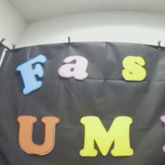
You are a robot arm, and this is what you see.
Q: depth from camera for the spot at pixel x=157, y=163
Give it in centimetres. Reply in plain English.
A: From the lens, the spot at pixel x=157, y=163 is about 68.0 cm away.
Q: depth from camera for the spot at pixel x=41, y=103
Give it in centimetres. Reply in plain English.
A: From the lens, the spot at pixel x=41, y=103 is about 99.6 cm away.
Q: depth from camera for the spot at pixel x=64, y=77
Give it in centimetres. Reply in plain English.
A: From the lens, the spot at pixel x=64, y=77 is about 108.9 cm away.
